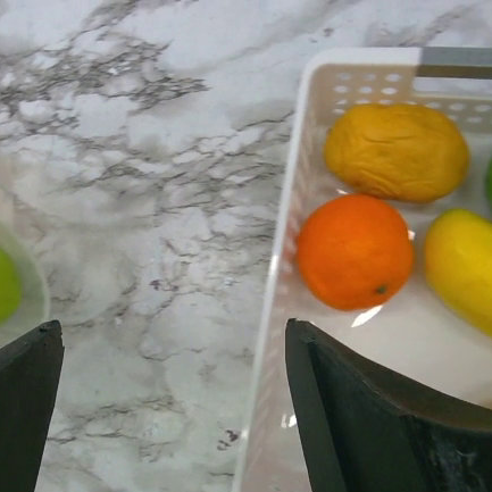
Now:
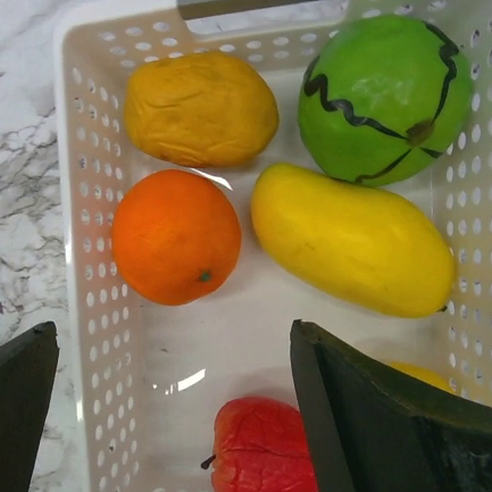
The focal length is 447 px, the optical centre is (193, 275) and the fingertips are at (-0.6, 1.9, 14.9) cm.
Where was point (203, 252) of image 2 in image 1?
[391, 268]
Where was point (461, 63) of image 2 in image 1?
out of view
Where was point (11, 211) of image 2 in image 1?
[188, 204]
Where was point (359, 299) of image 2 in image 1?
out of view
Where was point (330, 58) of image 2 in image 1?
out of view
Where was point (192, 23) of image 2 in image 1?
[420, 80]
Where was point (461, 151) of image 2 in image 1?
out of view
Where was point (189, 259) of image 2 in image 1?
[379, 271]
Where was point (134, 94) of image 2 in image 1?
[350, 127]
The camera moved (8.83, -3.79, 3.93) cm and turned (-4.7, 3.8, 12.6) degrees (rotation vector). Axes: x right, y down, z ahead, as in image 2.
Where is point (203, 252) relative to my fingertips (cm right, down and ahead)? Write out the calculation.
Same point in image 1: (391, 268)
Lens distortion: small
Corrected for the turn = (391, 268) rotated by (4.7, -3.8, -12.6) degrees = (348, 193)
Disparity in x = 348 - 203 = 145 px
Pixels from centre = 348 - 193 = 155 px
Depth = (focal length * move right - pixels from centre * move ahead) / disparity = (447 * 8.83 - 155 * 3.93) / 145 = (3947.01 - 609.15) / 145 = 3337.86 / 145 = 23.0 cm
Right of the camera = (x - centre x) * depth / focal length = (203 - 193) * 23.0 / 447 = 0.5 cm
Down from the camera = (y - centre y) * depth / focal length = (252 - 275) * 23.0 / 447 = -1.2 cm
Offset = (right, down, depth) - fingertips = (0.5, -1.2, 23.0) - (-0.6, 1.9, 14.9) = (1.1, -3.1, 8.1) cm
If I closed now, would that point be between the fingertips? no
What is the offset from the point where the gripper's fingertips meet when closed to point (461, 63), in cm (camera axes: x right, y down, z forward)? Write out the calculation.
Same point in image 1: out of view, so can't triangulate
Depth by eye ≈ 19.6 cm
Right of the camera ≈ 12.0 cm
Down from the camera ≈ -9.5 cm
Offset = (right, down, depth) - fingertips = (12.0, -9.5, 19.6) - (-0.6, 1.9, 14.9) = (12.6, -11.4, 4.7) cm
If I closed now, would that point be between the fingertips? no
